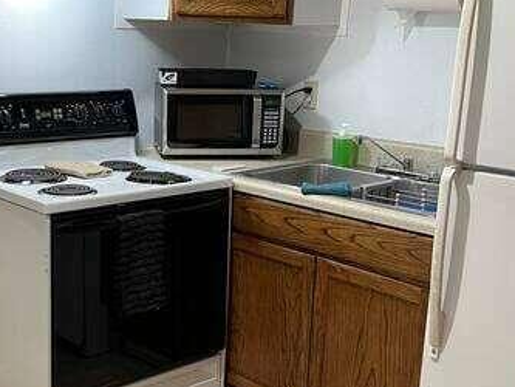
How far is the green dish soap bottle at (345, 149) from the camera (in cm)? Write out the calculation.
Opposite edges: (343, 124), (343, 168)
Actual span: about 17.4 cm
Span in the image = 168 - 124 = 44 px
Focal length: about 790 px
Depth = focal length * actual span / span in the image = 790 * 17.4 / 44 = 312.4 cm
